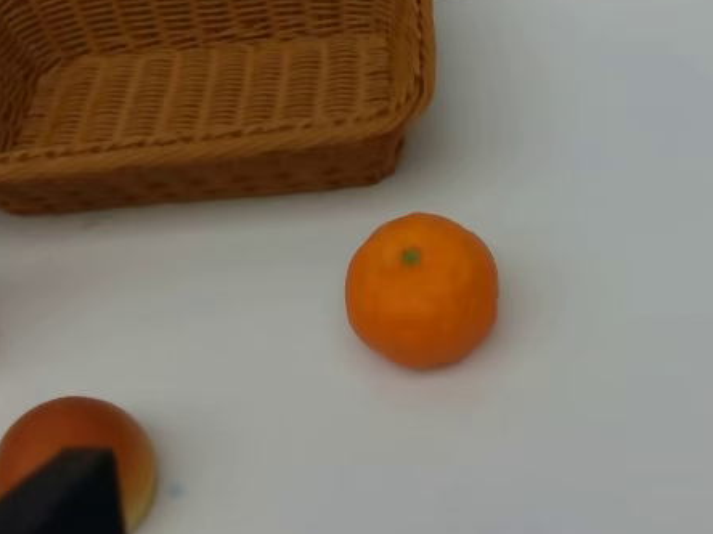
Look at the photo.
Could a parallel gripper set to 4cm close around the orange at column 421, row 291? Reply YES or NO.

NO

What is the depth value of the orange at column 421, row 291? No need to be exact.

roughly 42cm

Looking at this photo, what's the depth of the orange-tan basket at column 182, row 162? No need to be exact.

roughly 49cm

